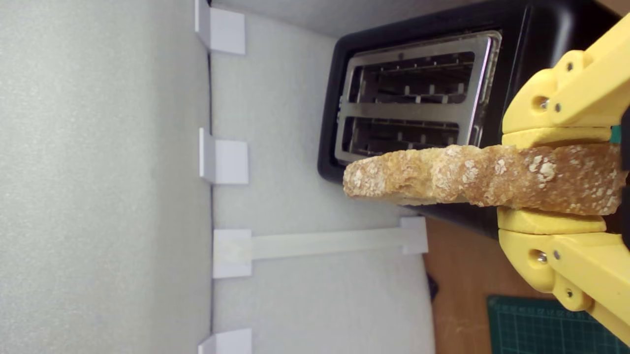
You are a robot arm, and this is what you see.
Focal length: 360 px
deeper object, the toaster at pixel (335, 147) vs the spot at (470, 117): The toaster at pixel (335, 147)
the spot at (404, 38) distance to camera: 18.0 inches
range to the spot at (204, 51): 23.2 inches
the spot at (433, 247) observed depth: 30.6 inches
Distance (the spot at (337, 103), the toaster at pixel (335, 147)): 2.7 inches
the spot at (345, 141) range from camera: 21.9 inches
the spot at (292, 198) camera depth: 25.2 inches
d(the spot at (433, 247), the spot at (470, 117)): 18.5 inches
